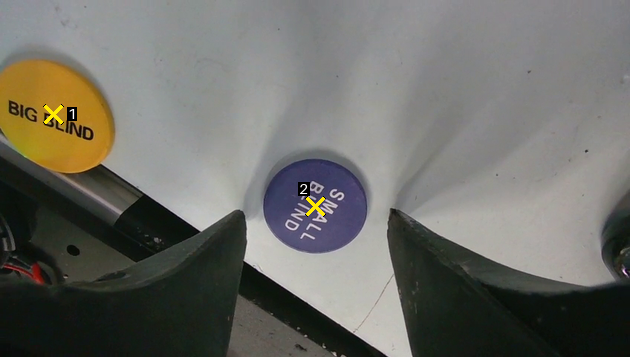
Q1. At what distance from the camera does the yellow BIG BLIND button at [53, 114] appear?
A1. ~13.3 cm.

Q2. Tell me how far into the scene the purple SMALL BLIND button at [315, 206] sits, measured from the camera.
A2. ~14.7 cm.

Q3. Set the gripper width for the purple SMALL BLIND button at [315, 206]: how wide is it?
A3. ~4.8 cm.

